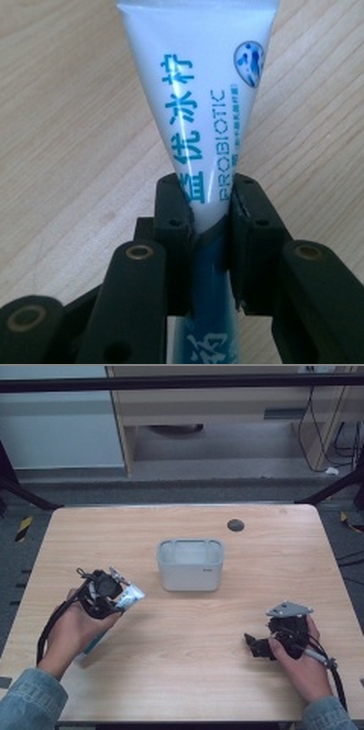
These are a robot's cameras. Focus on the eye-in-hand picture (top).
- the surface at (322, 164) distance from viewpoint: 163 millimeters
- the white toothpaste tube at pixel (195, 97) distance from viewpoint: 81 millimeters
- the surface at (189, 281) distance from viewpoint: 80 millimeters
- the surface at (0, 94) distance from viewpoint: 179 millimeters
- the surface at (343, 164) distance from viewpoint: 162 millimeters
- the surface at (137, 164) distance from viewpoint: 170 millimeters
